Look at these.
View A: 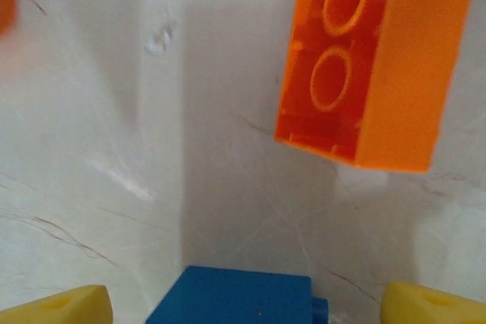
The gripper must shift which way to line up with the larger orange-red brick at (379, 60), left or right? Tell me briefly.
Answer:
Right.
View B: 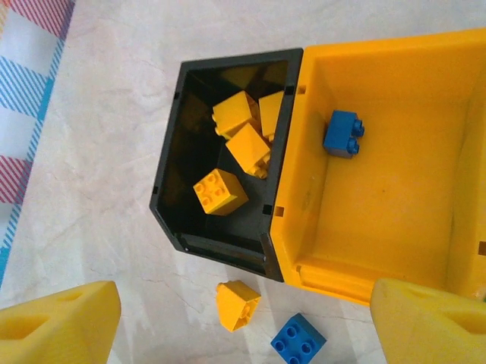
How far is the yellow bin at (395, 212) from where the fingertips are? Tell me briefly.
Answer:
The fingertips are 19.1 cm from the yellow bin at (395, 212).
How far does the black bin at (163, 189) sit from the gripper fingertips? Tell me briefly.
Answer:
Around 19.2 cm to the black bin at (163, 189).
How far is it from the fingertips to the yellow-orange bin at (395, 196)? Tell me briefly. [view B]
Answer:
19.4 cm, roughly.
